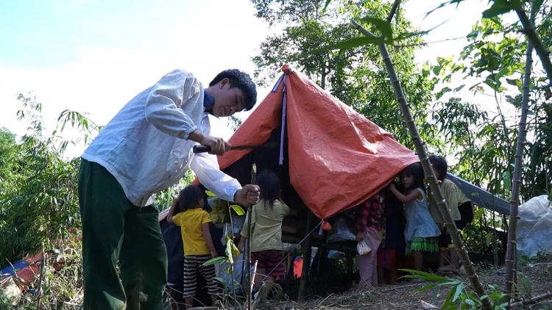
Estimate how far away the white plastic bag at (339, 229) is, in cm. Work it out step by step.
Opposite edges: (326, 238), (356, 237)
Physical span ≈ 23.0 cm
Span in the image = √((356 − 326)² + (238 − 237)²) = 30 px
Focal length ≈ 550 px
Distance from the camera = focal length × physical span / span in the image = 550 × 23.0 / 30 = 421.7 cm
